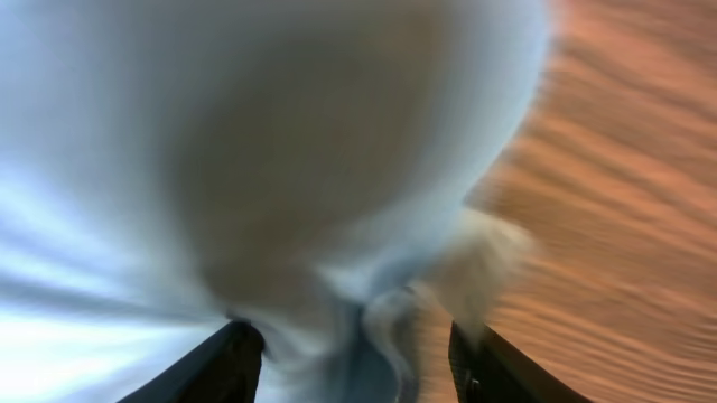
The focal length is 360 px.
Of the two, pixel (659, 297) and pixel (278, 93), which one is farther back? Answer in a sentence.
Of pixel (659, 297) and pixel (278, 93), the camera is farther from pixel (659, 297).

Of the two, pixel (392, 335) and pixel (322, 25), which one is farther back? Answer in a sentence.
Of pixel (392, 335) and pixel (322, 25), the camera is farther from pixel (392, 335).

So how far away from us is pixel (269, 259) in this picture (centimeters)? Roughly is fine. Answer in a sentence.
Along the camera's viewing axis, pixel (269, 259) is 11cm out.

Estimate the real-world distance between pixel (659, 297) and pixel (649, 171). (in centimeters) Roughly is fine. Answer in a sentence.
The distance of pixel (659, 297) from pixel (649, 171) is about 5cm.

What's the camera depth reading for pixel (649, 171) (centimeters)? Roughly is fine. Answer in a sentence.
Pixel (649, 171) appears at a camera distance of 11cm.

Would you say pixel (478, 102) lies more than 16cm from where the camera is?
Nope

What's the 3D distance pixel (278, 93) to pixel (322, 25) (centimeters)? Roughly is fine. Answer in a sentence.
distance from pixel (278, 93) to pixel (322, 25) is roughly 2cm

